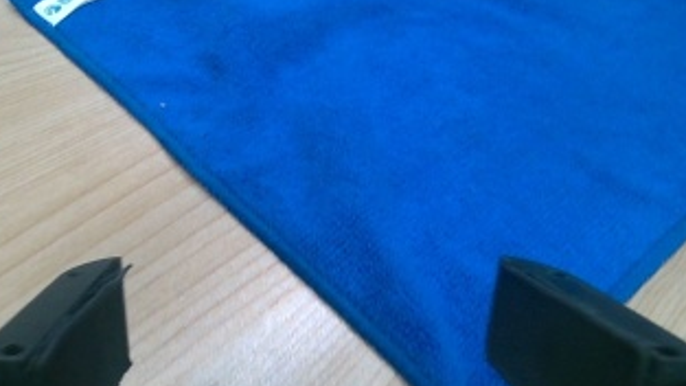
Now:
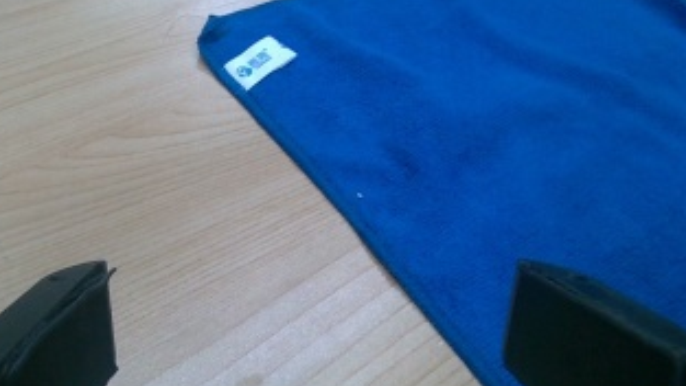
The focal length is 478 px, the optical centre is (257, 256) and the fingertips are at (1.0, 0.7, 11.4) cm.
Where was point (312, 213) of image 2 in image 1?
[108, 128]
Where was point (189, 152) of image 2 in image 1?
out of view
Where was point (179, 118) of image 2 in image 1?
out of view
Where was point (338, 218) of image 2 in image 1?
[138, 129]
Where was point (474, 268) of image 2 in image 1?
[283, 154]
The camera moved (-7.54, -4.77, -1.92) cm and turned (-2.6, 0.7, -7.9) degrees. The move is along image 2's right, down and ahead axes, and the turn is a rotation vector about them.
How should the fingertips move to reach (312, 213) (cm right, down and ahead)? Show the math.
Same point in image 1: (108, 128)
Lens distortion: small
Corrected for the turn = (108, 128) rotated by (2.6, -0.7, 7.9) degrees = (120, 84)
Shift in x = 120 - 312 = -192 px
Pixels from centre = 120 - 257 = -137 px
Depth = (focal length · move right - pixels from centre · move ahead) / shift = (478 · (-7.54) - (-137) · (-1.92)) / (-192) = (-3604.12 - 263.04) / (-192) = -3867.16 / (-192) = 20.1 cm
Right of the camera = (x - centre x) · depth / focal length = (312 - 257) · 20.1 / 478 = 2.3 cm
Down from the camera = (y - centre y) · depth / focal length = (213 - 256) · 20.1 / 478 = -1.8 cm
Offset = (right, down, depth) - fingertips = (2.3, -1.8, 20.1) - (1.0, 0.7, 11.4) = (1.3, -2.5, 8.7) cm
Between the fingers? no
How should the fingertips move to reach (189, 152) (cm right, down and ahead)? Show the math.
Same point in image 1: out of view, so can't triangulate
Depth by eye ≈ 21.1 cm
Right of the camera = (x - centre x) · depth / focal length = (189 - 257) · 21.1 / 478 = -3.0 cm
Down from the camera = (y - centre y) · depth / focal length = (152 - 256) · 21.1 / 478 = -4.6 cm
Offset = (right, down, depth) - fingertips = (-3.0, -4.6, 21.1) - (1.0, 0.7, 11.4) = (-4.0, -5.3, 9.7) cm
Between the fingers? no
